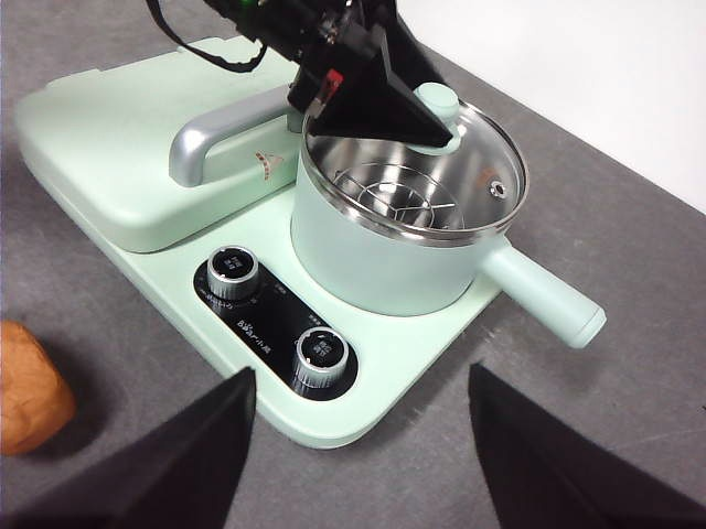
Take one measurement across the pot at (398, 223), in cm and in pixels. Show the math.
Real size ≈ 14.7 cm
Edges: (439, 309), (474, 108)
Size in pixels = √((474 - 439)² + (309 - 108)²) = 204 px
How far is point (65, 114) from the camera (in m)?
0.37
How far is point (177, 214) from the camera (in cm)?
34.0
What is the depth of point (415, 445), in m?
0.35
